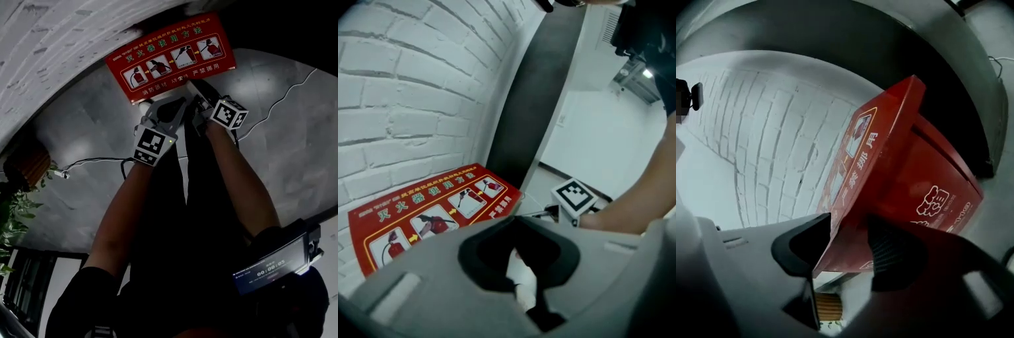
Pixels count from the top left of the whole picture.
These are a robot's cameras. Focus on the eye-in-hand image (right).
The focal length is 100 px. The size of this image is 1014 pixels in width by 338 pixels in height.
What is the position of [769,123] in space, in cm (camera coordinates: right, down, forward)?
(-25.5, -15.1, 27.8)

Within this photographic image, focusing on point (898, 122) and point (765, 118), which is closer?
point (898, 122)

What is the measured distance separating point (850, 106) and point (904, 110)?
0.803 feet

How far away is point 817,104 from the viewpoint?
26.1cm

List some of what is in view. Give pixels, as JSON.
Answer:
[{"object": "red fire extinguisher box", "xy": [941, 181]}, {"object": "lid", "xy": [864, 164]}]

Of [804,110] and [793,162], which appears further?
[793,162]

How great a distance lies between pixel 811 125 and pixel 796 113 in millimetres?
62

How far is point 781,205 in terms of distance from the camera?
0.387 metres

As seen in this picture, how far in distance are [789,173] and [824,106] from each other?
255 mm

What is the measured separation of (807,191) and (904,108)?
384mm

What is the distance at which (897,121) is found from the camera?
2.67 inches

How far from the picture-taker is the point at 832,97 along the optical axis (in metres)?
0.255

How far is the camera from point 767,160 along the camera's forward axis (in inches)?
12.65

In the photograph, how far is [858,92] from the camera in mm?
247

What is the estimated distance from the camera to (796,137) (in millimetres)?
298

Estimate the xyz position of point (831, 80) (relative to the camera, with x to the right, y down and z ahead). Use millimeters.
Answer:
(-41, -258, 232)

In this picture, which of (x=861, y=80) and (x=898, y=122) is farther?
(x=861, y=80)

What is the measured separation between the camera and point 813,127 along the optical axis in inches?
11.32
